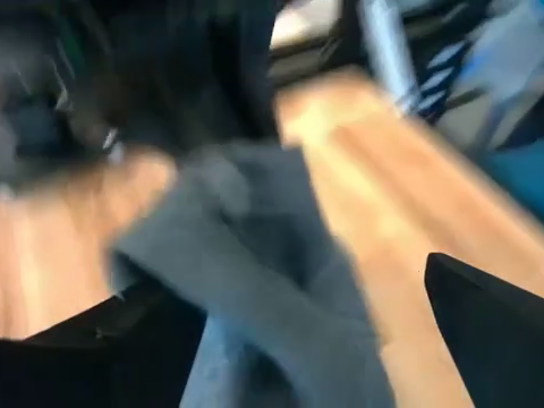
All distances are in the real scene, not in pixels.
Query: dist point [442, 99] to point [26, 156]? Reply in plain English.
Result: Roughly 0.598 m in a straight line.
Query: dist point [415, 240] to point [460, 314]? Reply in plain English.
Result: Roughly 0.248 m in a straight line.
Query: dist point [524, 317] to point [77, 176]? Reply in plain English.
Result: Roughly 0.394 m in a straight line.
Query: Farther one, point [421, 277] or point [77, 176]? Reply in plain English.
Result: That would be point [77, 176].
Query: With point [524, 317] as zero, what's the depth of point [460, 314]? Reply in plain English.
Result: Point [460, 314] sits 0.020 m further back.
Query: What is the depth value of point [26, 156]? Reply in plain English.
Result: That's 0.364 m.
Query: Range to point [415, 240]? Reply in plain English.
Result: Depth: 0.320 m.
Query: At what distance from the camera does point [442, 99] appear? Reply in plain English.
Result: Looks like 0.612 m.
